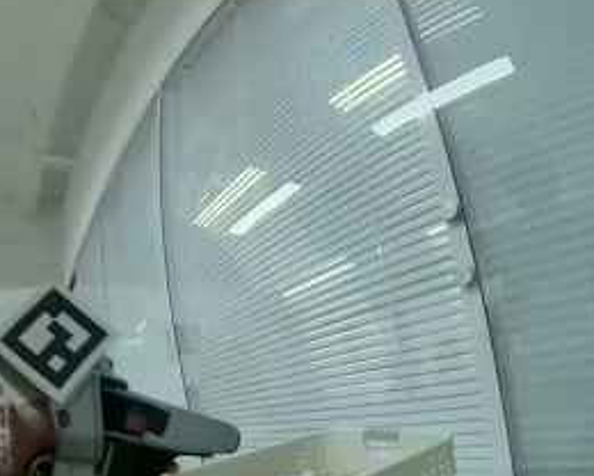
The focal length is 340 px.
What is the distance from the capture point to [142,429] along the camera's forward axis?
0.229 metres

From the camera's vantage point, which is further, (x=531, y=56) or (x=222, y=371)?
(x=222, y=371)

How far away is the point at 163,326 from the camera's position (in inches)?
54.60

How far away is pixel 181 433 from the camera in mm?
240

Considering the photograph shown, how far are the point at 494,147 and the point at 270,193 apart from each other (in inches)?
21.49

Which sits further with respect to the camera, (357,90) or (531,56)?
(357,90)

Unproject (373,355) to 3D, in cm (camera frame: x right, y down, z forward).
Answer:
(13.4, 21.1, 60.0)

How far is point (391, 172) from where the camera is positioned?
638 millimetres

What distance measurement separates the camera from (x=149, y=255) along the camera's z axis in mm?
1546

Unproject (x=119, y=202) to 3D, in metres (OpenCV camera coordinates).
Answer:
(-0.983, -0.235, 2.040)

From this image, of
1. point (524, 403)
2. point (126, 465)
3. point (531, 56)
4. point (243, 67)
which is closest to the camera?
point (126, 465)

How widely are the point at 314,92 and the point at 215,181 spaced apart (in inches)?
17.16

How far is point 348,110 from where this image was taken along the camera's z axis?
0.755m

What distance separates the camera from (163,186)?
1.508 meters

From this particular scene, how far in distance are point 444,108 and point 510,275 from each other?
1.029ft

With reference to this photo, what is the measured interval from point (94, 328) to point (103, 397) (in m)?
0.047

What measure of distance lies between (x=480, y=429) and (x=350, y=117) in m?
0.646

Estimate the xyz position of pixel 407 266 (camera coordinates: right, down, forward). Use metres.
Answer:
(0.184, 0.042, 0.576)

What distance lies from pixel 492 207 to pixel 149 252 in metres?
1.410

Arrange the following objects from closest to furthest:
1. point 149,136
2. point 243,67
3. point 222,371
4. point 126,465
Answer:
1. point 126,465
2. point 222,371
3. point 243,67
4. point 149,136

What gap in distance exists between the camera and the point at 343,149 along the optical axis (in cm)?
74.2

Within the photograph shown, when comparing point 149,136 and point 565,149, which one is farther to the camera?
point 149,136

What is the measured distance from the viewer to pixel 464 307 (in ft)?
1.552
